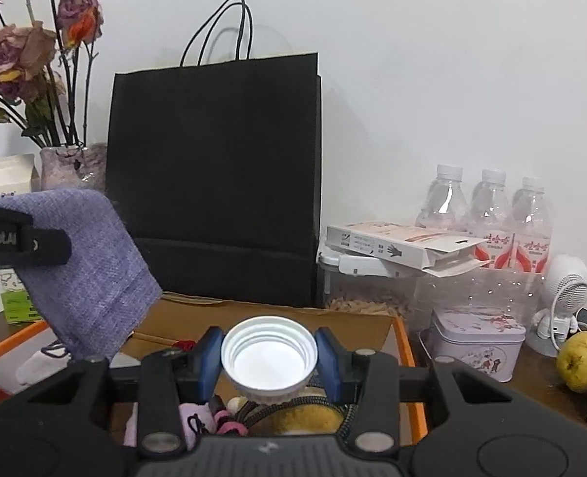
[request] Estimate how far from the lens point column 492, row 66 is. [cm]
[reply] ~39.3 centimeters
[request] Give me the direct distance from point column 478, row 279 to the white screw cap located at column 268, row 359. [cm]
[reply] ~36.6 centimeters
[request] Estimate the camera's range to the black paper bag located at column 214, row 181. [cm]
[reply] ~36.9 centimeters
[request] Quick check: how far is point column 126, row 114 from the black paper bag located at column 214, row 181 in cm?
[reply] ~14.0 centimeters
[request] How far does point column 579, row 299 lie from the point of view of this shot in cm?
[reply] ~36.4 centimeters
[request] Find which of point column 126, row 199 and the white screw cap located at column 268, row 359 lies farther from the camera.
[reply] point column 126, row 199
[request] I wonder if point column 141, row 345 is further away from the camera than point column 10, row 394. Write 1 for yes and 0 for no.
[reply] 1
